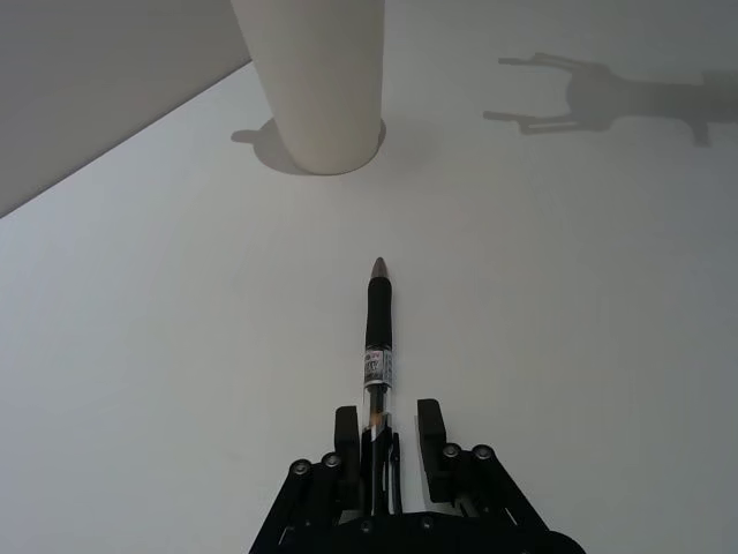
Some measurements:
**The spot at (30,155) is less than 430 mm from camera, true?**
yes

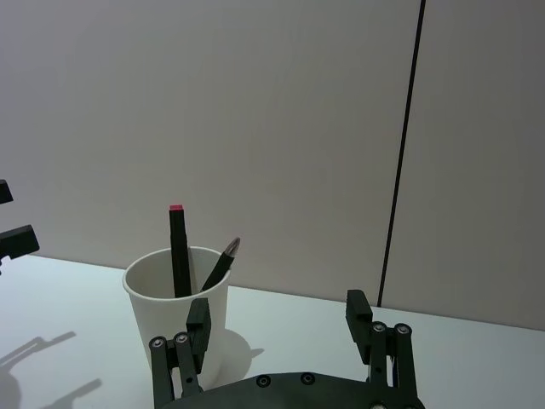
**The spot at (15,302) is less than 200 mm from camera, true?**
no

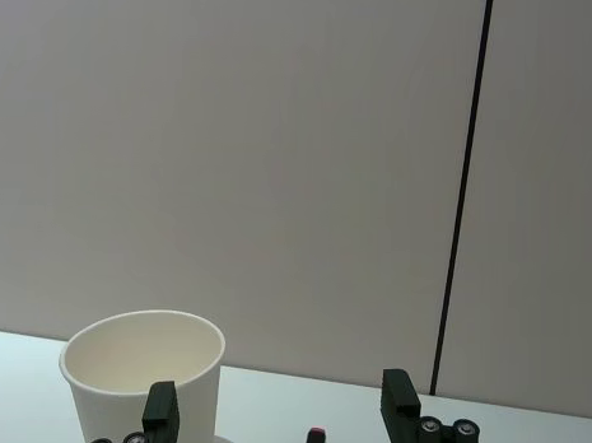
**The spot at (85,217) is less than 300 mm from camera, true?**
no

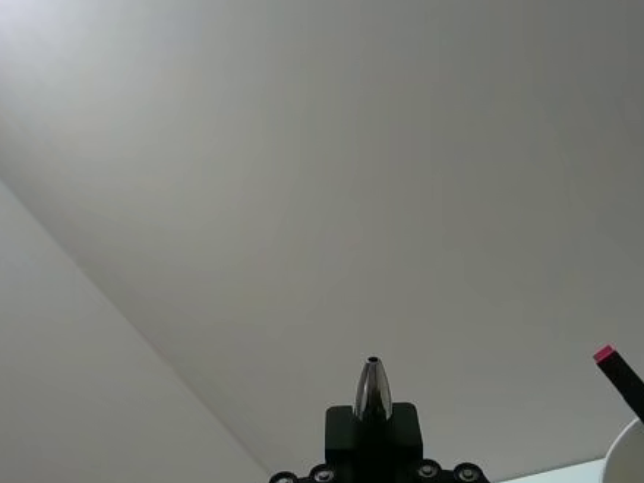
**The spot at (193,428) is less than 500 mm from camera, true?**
no

